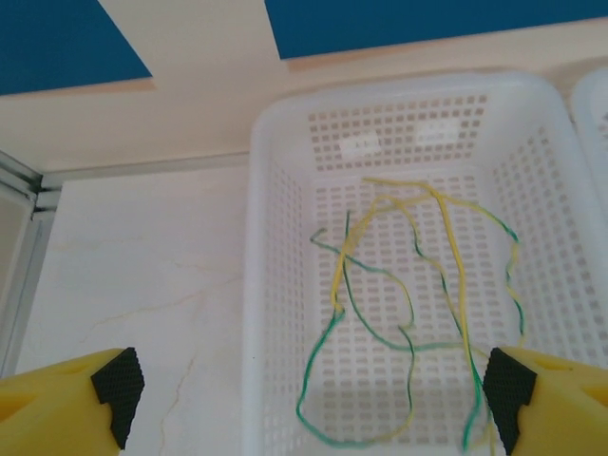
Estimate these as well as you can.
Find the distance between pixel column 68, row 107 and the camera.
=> Its depth is about 15.2 in.
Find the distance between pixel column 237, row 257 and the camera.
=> Its depth is about 16.1 in.
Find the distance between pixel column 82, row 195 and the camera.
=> Its depth is about 18.5 in.
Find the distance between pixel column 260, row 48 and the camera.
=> Its depth is about 12.6 in.
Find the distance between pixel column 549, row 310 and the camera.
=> Its depth is about 11.8 in.
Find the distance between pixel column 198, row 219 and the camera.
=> Its depth is about 17.0 in.
